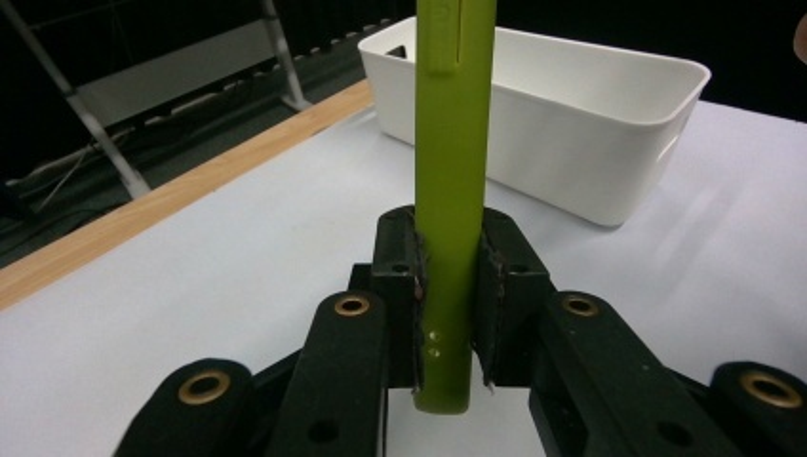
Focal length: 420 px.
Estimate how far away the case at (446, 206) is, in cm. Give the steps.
Real span ≈ 1.4 cm
Edges: (416, 205), (482, 208)
Span in pixels = sqrt((482 - 416)^2 + (208 - 205)^2) = 66 px
Distance from the camera = focal length * real span / span in pixels = 420 * 1.4 / 66 = 8.9 cm
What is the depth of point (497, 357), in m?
0.083
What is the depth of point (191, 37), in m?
1.736
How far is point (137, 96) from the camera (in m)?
1.470
